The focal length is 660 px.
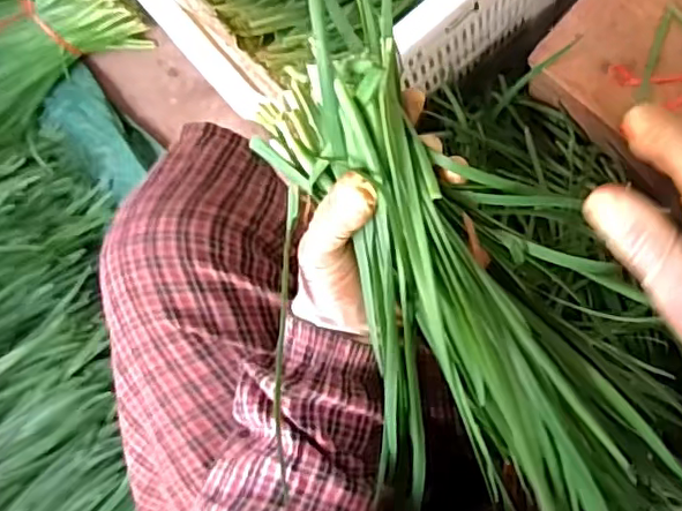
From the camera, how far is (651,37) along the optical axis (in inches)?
22.54

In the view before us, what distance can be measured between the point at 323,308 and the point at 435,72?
0.381m

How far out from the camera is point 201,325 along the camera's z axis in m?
0.427

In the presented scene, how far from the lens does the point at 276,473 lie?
15.00 inches

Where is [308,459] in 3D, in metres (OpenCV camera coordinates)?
(-0.014, 0.113, 0.378)

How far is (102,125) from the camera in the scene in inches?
38.84

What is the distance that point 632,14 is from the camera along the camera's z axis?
577 millimetres

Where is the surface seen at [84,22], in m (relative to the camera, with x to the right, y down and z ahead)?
(-0.315, -0.301, 0.951)

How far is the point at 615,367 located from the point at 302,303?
19.1cm

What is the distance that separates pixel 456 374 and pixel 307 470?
9.7cm

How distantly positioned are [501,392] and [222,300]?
0.182 m

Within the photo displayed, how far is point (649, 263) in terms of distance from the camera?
28.7 centimetres

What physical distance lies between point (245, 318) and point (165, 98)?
63.8 centimetres

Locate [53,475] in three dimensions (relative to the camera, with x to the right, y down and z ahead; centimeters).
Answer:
(-32.9, 26.5, 88.9)

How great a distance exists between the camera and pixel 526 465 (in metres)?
0.349

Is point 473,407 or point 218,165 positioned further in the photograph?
point 218,165

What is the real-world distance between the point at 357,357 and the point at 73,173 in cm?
70.9

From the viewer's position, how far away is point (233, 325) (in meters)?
0.433

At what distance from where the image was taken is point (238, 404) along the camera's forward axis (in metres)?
0.405
